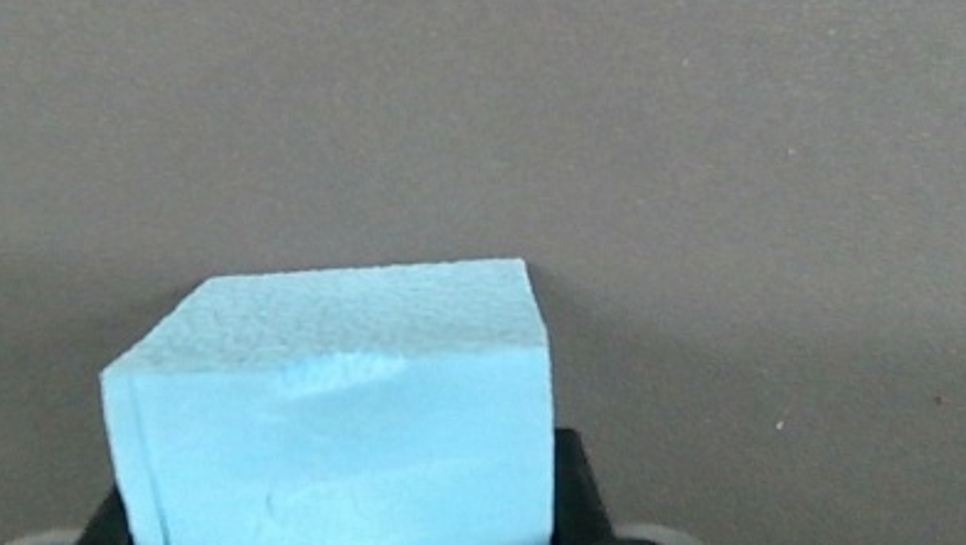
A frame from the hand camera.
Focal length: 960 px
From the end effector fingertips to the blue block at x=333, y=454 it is 0.05 metres.
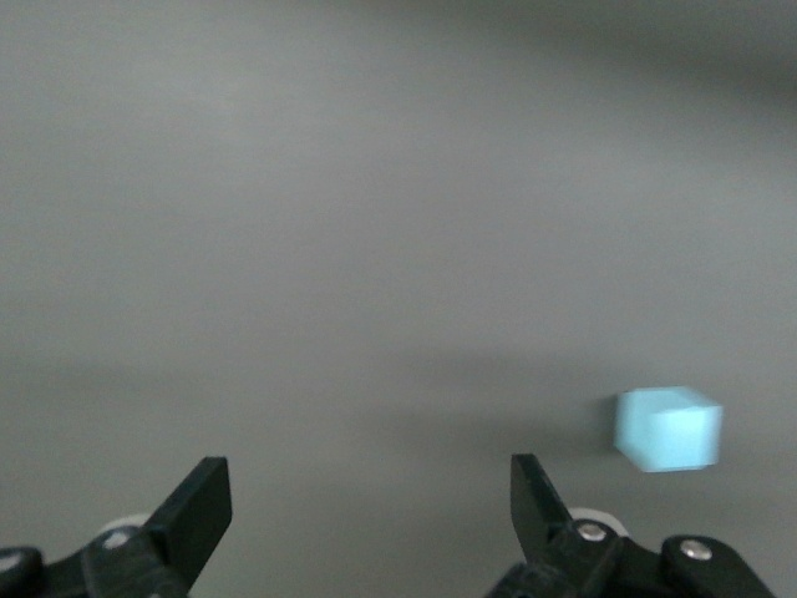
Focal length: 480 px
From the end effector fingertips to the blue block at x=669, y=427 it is 0.42 metres.
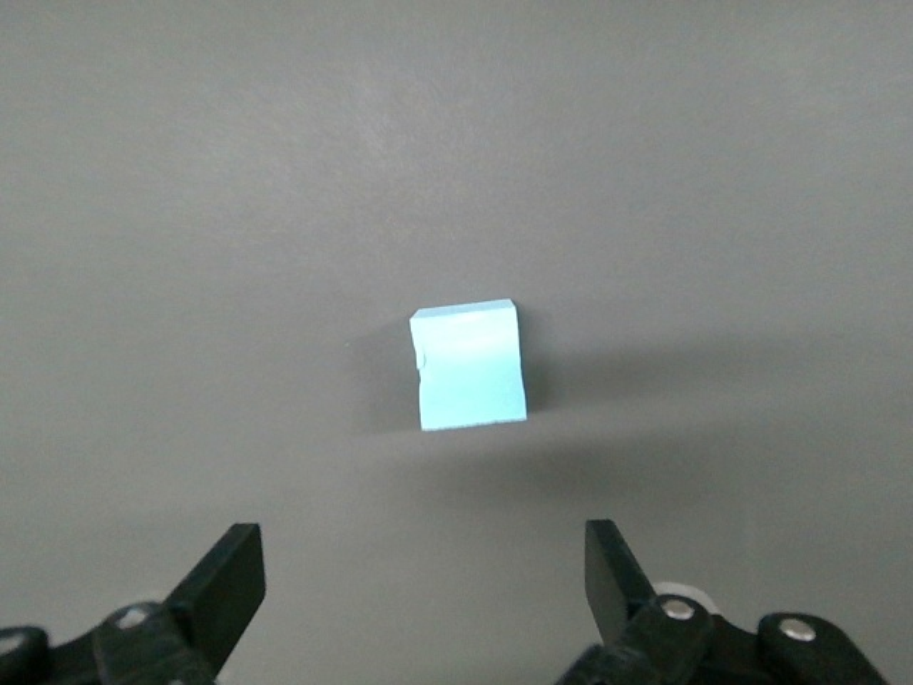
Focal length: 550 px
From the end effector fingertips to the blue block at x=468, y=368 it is 0.14 metres.
